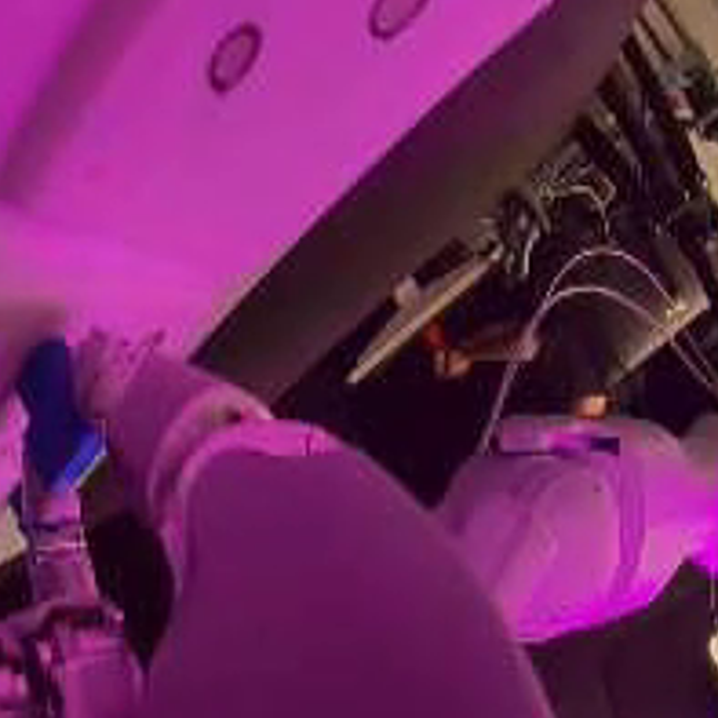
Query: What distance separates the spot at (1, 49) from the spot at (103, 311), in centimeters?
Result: 8 centimeters
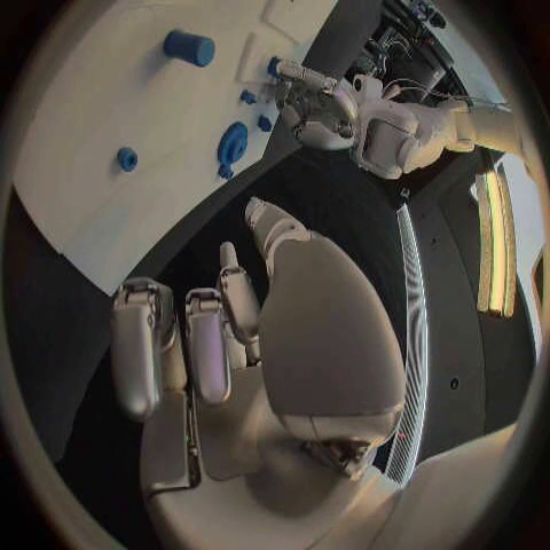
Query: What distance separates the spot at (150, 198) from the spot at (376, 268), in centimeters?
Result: 133 centimeters
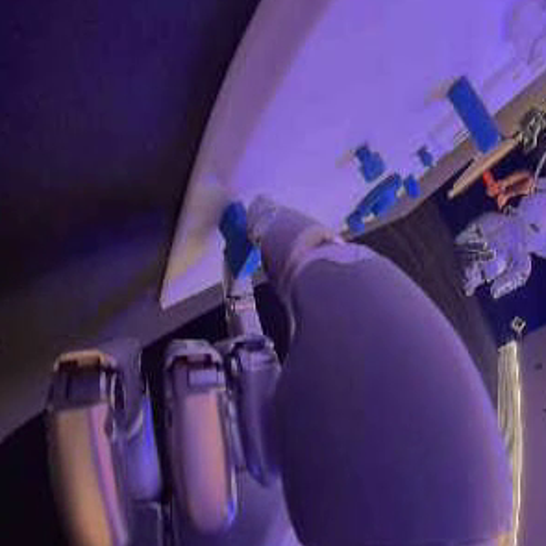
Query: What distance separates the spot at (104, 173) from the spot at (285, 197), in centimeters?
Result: 8 centimeters
